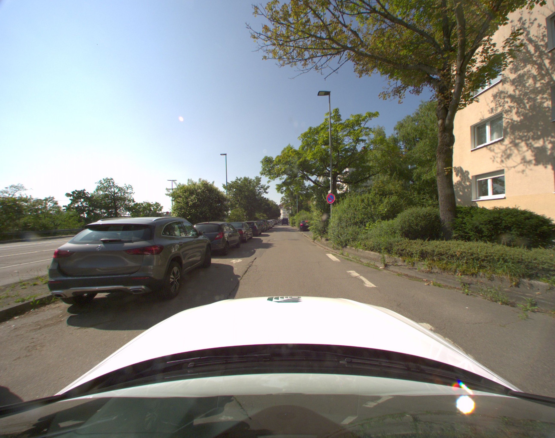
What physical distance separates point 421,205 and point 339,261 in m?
3.35

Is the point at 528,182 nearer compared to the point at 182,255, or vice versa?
the point at 182,255

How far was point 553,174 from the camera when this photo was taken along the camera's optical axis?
8.14 m

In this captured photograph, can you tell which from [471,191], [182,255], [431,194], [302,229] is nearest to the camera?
[182,255]

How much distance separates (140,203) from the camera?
50688mm

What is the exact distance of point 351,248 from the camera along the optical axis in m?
9.04

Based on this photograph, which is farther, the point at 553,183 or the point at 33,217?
the point at 33,217

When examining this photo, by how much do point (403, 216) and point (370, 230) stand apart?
197 cm

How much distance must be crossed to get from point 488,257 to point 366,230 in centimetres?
475

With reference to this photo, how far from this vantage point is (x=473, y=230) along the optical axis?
19.2 ft

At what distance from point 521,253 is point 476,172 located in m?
9.53

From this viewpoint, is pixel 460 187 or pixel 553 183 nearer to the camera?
pixel 553 183

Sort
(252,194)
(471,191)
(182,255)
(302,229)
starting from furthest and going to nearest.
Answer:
(252,194) → (302,229) → (471,191) → (182,255)

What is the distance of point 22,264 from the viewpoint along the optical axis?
794 centimetres

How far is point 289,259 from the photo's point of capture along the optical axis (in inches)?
315

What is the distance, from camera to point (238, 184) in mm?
31090

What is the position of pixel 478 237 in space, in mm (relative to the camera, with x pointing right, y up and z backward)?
(5538, -554, -5825)

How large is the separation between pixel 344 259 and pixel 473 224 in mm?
3816

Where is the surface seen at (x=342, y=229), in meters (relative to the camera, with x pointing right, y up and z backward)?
(2.92, -0.56, -9.98)

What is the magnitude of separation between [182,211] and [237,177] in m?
18.5

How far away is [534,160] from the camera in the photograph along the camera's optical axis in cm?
864

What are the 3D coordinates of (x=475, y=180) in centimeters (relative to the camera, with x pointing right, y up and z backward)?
(1071, 200, -1143)

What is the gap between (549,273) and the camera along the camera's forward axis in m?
3.79
